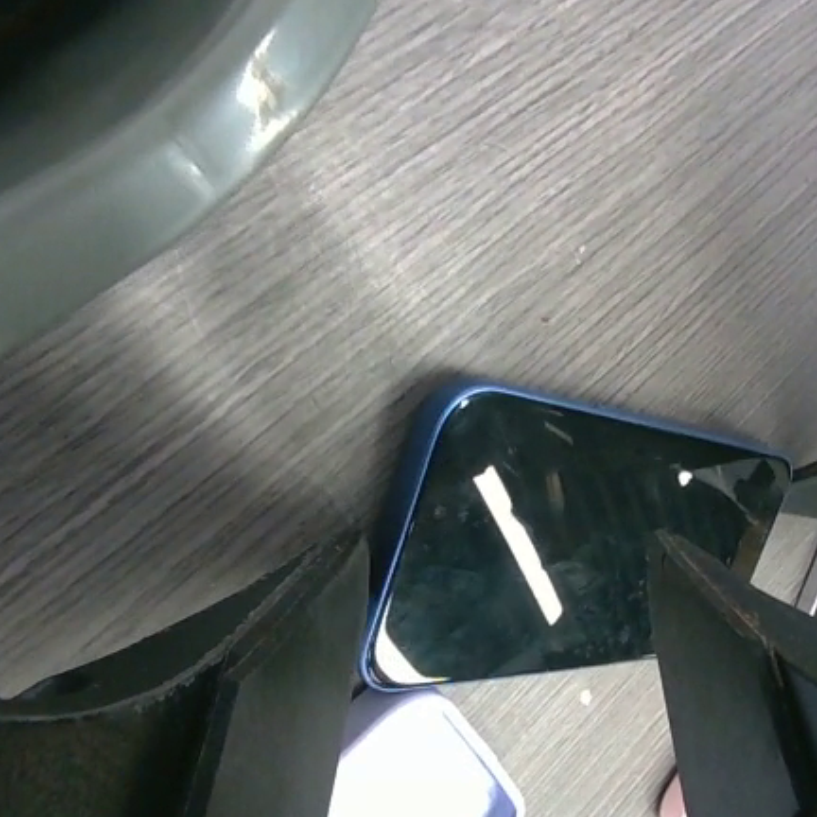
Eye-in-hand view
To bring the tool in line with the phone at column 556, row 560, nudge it right.
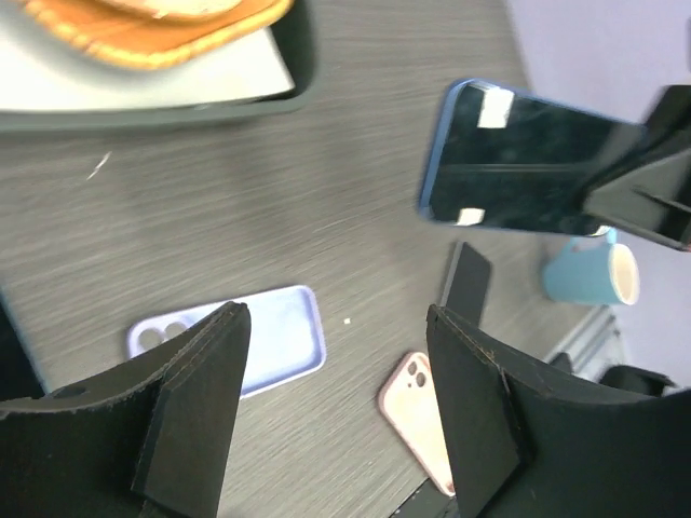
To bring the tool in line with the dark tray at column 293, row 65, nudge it left.
